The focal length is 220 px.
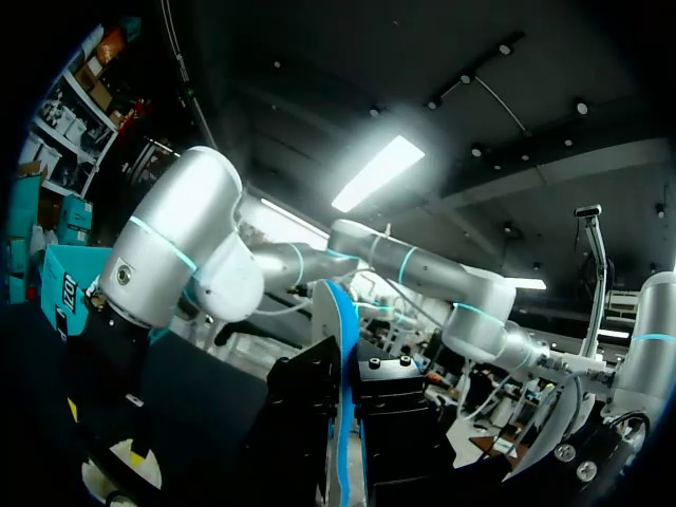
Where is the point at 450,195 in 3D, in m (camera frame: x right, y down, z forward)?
(1.281, -0.776, 2.416)

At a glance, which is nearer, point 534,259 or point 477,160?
point 477,160

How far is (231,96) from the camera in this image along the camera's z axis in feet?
7.821

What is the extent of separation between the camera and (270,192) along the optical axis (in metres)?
4.427

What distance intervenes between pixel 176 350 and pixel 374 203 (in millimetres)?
3482

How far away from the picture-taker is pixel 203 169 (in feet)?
0.576

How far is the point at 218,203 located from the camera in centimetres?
19.3

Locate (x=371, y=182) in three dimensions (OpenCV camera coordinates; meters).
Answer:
(0.292, -0.858, 2.351)

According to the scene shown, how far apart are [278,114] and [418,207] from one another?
2.443 m

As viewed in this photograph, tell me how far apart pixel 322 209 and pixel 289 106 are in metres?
2.388

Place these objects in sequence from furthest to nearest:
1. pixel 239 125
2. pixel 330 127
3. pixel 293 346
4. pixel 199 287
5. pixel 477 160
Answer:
pixel 239 125 > pixel 330 127 > pixel 477 160 > pixel 293 346 > pixel 199 287

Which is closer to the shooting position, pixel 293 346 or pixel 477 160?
pixel 293 346

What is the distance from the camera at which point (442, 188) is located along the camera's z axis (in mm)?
2589

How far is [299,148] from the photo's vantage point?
315.7 cm

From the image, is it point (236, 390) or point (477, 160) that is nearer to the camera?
point (236, 390)

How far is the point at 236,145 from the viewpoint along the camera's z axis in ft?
11.334

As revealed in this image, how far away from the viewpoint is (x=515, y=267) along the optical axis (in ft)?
10.761

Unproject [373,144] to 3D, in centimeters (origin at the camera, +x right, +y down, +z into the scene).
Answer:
(34.9, -141.4, 245.4)

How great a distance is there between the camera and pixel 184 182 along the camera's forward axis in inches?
6.47

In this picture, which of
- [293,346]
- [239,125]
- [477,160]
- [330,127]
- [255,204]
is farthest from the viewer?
[255,204]

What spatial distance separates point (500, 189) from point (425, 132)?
0.985 meters

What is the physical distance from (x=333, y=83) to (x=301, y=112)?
727 mm

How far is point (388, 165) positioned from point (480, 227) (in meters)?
1.898
